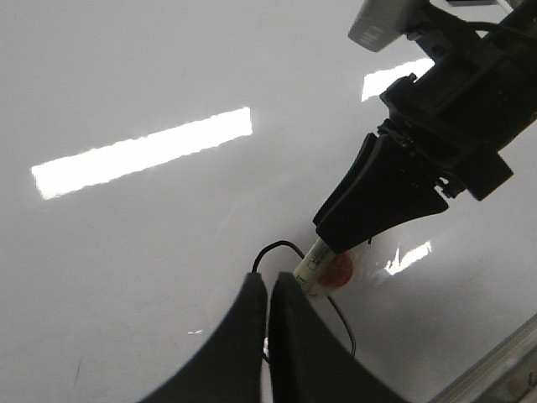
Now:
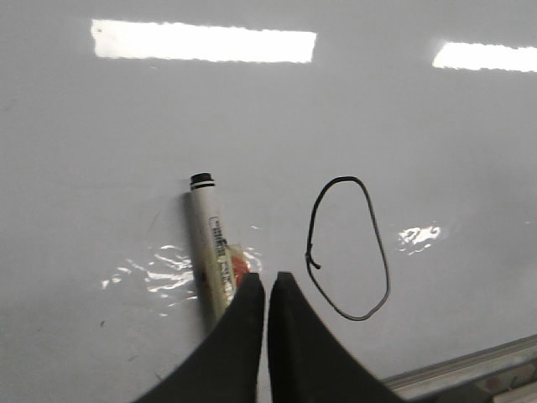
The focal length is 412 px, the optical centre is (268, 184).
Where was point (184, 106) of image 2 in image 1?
[81, 237]
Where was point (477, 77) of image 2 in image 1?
[364, 109]
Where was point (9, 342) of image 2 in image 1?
out of view
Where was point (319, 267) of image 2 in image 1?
hidden
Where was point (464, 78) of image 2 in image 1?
[352, 114]
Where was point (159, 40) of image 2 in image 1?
[39, 183]
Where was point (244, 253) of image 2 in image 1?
hidden
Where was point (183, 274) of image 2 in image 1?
out of view
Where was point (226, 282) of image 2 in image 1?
out of view
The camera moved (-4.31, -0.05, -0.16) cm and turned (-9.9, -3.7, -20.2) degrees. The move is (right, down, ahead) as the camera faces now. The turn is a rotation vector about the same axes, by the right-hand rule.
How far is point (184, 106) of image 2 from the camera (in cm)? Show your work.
In image 1: (81, 237)
Lens distortion: small
Corrected for the turn = (81, 237) rotated by (9.9, 3.7, 20.2) degrees = (116, 105)
Parallax in x = 116 - 184 = -68 px
Pixels from centre = 116 - 268 = -152 px
Depth = (focal length × move right - pixels from centre × move ahead) / parallax = (412 × (-4.31) - (-152) × (-0.16)) / (-68) = (-1775.72 - 24.32) / (-68) = -1800.04 / (-68) = 26.5 cm
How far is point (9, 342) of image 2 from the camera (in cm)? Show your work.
In image 1: out of view, so can't triangulate
Depth by eye ≈ 21.8 cm
